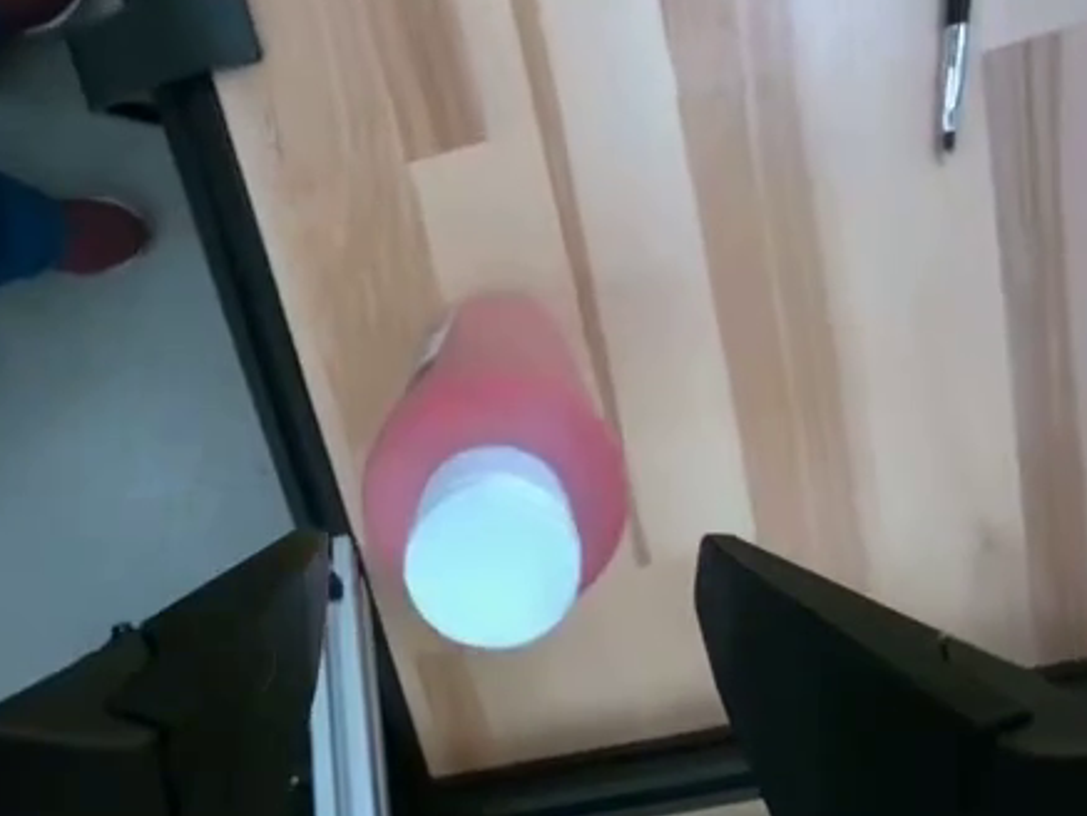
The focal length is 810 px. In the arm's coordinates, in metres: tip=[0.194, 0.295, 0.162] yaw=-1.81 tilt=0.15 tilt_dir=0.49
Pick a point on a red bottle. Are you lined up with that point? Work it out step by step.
Red bottle: pixel (496, 468)
Where the gripper would land: (518, 527)
Error right in the image ≈ -0.004 m
Error up in the image ≈ 0.007 m
Image right, in the arm's axes = (cos(yaw), sin(yaw)) = (cos(-1.81), sin(-1.81)) = (-0.237, -0.972)
Image up, in the arm's axes = (-sin(yaw), cos(yaw)) = (0.972, -0.237)
Move = error right * image right + error up * image up = -0.004 * (-0.237, -0.972) + 0.007 * (0.972, -0.237) = (0.008, 0.002) m
Target = tip + move = (0.194, 0.295) + (0.008, 0.002) = (0.202, 0.297) m
Distance to move = sqrt(0.008^2 + 0.002^2) = 0.008 m
Lined up (within 0.02 m)? 0.008 < 0.02, so yes
